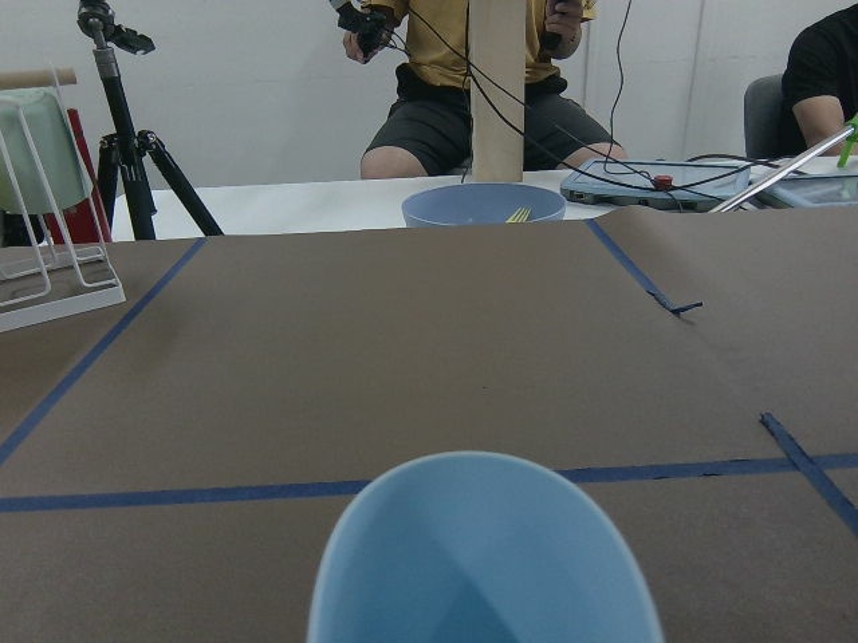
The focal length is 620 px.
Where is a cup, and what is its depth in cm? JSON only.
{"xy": [483, 551], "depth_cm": 19.1}
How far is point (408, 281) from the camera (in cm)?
52.0
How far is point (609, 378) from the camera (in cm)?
37.2
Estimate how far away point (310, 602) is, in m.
0.237
